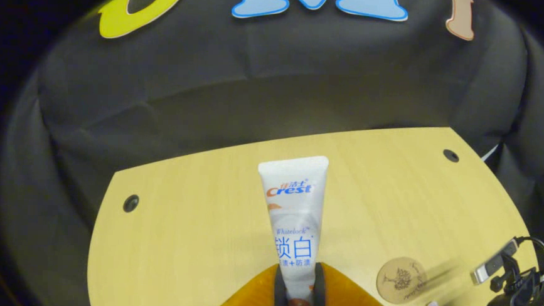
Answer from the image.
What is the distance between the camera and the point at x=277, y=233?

Maybe 10.3 cm.

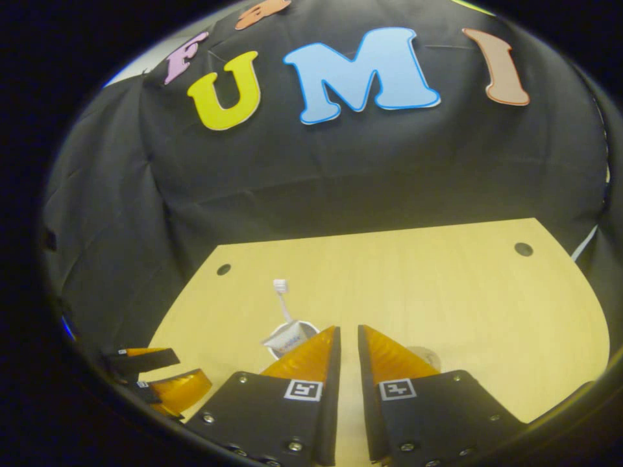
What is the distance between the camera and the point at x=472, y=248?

Maybe 43.3 cm.

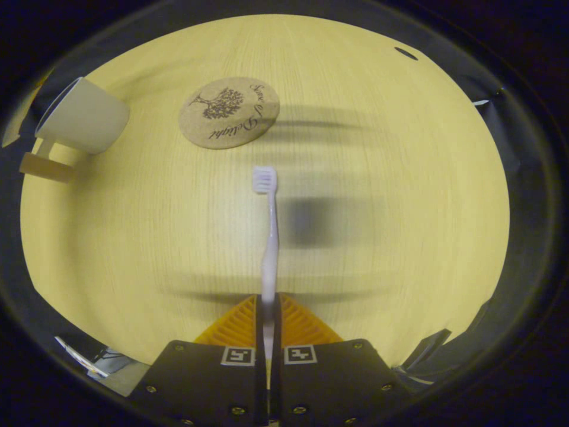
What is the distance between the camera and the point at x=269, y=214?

Maybe 12.6 cm.

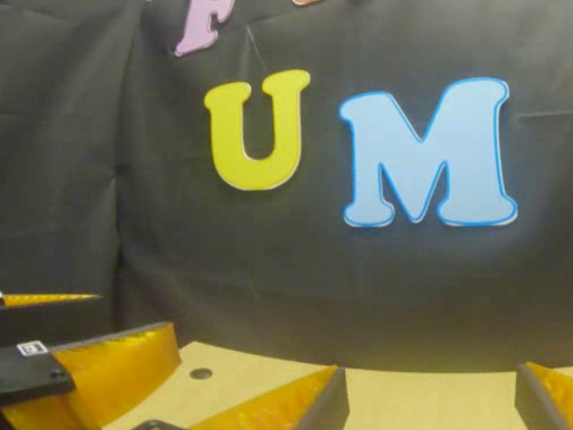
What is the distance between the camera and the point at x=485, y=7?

Maybe 53.9 cm.

